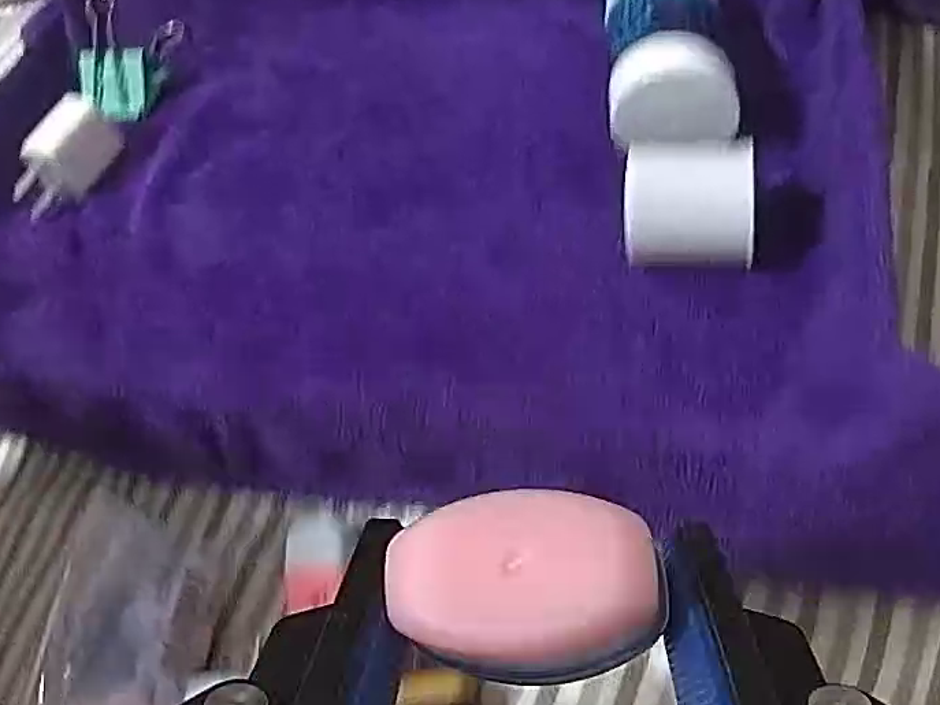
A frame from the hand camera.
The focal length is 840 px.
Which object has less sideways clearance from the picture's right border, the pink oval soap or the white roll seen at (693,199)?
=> the white roll
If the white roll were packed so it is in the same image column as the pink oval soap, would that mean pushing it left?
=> yes
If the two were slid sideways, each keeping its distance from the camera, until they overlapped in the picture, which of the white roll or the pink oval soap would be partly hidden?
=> the white roll
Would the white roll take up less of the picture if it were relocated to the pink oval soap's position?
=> no
